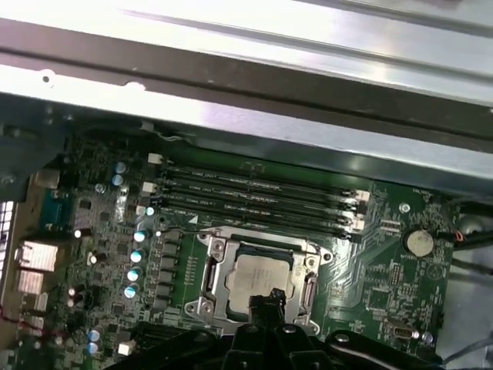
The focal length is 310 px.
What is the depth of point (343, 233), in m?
0.227
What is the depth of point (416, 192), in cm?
23.2
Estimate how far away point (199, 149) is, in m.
0.229
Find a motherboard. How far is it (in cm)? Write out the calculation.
Location: (155, 244)
Opposite edges: (18, 250), (452, 250)
Apparent span = 452 − 18 = 434 px
Real span ≈ 31.0 cm
Depth = focal length × real span / apparent span = 310 × 31.0 / 434 = 22.1 cm
